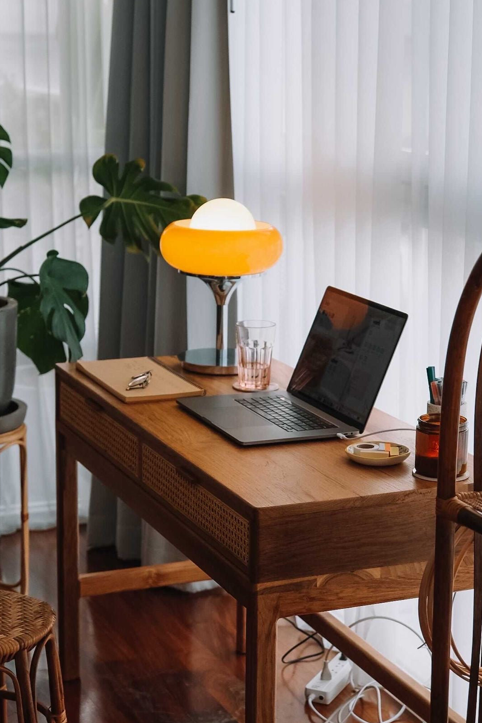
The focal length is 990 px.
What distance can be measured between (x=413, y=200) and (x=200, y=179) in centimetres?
84

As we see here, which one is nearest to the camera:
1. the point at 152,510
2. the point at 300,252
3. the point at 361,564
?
the point at 361,564

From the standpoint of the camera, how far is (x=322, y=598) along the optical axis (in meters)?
1.49

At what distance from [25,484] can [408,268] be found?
120 centimetres

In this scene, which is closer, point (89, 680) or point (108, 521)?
point (89, 680)

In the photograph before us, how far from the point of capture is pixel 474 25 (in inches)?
73.1

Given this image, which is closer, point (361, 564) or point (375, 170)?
point (361, 564)

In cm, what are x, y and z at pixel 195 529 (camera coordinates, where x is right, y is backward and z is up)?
(-8, -165, -28)

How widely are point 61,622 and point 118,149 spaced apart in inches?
56.7

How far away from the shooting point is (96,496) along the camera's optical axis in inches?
125

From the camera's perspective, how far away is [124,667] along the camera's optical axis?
96.5 inches

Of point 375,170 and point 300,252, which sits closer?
point 375,170

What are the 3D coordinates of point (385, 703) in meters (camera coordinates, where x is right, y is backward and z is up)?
(0.34, -2.29, -0.79)

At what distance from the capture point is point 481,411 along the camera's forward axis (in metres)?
1.30

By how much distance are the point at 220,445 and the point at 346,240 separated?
865mm

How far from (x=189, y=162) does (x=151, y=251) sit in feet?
1.14

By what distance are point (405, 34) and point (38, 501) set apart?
2.03m

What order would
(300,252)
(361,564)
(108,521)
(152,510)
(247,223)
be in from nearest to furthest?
(361,564) < (152,510) < (247,223) < (300,252) < (108,521)

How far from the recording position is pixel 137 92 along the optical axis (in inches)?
115

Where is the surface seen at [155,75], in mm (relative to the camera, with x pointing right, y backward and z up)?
(-248, -2858, 829)

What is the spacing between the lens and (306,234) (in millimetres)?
2582

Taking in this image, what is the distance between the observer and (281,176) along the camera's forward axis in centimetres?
270

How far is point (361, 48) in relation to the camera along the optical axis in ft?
7.25
